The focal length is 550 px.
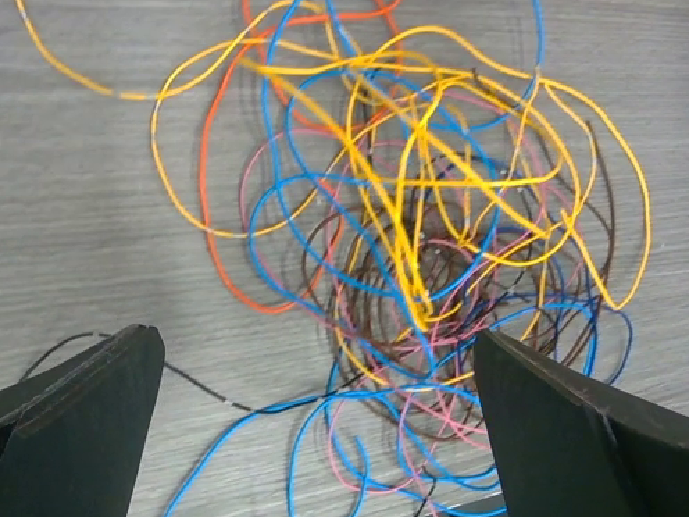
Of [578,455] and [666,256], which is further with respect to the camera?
[666,256]

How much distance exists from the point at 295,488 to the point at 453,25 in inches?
9.80

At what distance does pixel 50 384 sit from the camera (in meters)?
0.097

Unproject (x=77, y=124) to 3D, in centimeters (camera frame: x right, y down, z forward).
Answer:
(-10.9, -5.5, 22.0)

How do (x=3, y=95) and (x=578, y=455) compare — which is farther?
(x=3, y=95)

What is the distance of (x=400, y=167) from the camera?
10.60 inches

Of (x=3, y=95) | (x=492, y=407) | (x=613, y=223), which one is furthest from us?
(x=613, y=223)

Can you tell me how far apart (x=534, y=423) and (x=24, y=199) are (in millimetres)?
204

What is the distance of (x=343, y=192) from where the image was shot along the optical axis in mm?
267

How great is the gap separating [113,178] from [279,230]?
0.076 meters

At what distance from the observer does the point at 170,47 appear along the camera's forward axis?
0.234 metres

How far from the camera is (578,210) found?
316 millimetres

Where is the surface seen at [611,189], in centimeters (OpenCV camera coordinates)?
(16.3, -4.2, 33.6)

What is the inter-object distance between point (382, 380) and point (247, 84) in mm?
149

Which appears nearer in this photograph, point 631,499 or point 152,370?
point 631,499

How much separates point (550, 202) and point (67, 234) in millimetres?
253

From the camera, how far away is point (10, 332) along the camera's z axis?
0.698ft

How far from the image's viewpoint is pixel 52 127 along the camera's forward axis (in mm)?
217

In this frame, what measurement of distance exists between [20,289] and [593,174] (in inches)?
12.04

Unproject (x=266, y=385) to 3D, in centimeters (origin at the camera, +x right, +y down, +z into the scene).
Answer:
(-3.7, 6.0, 25.5)

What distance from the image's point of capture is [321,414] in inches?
10.52

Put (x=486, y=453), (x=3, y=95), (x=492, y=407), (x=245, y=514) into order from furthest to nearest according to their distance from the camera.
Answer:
(x=486, y=453), (x=245, y=514), (x=3, y=95), (x=492, y=407)

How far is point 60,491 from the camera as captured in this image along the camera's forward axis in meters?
0.090
